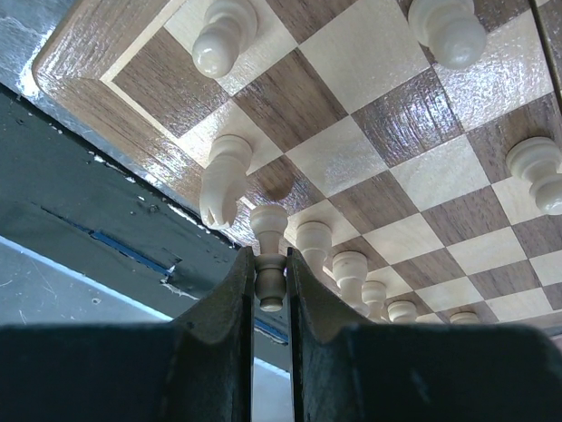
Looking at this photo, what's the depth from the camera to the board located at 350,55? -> 11.1 centimeters.
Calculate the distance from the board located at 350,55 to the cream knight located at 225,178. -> 5.6 centimeters.
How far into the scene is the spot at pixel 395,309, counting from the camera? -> 21.6 centimeters.
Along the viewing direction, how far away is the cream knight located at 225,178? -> 12.1 centimeters.
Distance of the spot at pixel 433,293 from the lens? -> 20.8 centimeters.
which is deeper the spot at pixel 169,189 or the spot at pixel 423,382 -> The spot at pixel 169,189.
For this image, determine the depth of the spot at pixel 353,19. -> 10.3 centimeters.
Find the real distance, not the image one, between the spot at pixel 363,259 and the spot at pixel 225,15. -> 13.1 centimeters.
